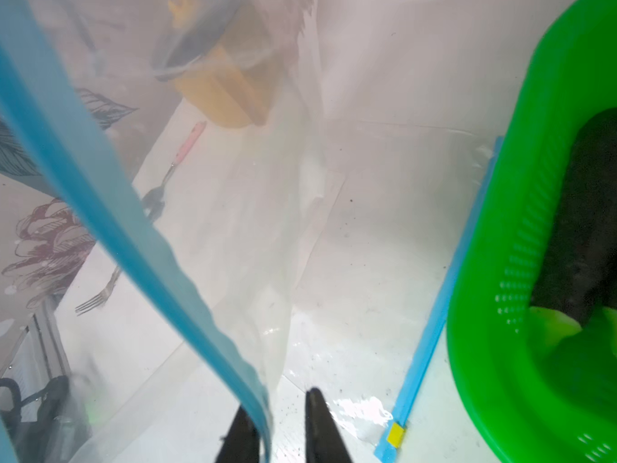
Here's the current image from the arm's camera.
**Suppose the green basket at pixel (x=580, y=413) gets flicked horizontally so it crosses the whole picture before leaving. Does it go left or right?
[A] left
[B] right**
A

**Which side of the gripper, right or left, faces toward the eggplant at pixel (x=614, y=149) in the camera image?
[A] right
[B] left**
A

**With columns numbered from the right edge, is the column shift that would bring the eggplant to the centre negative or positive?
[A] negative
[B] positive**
B

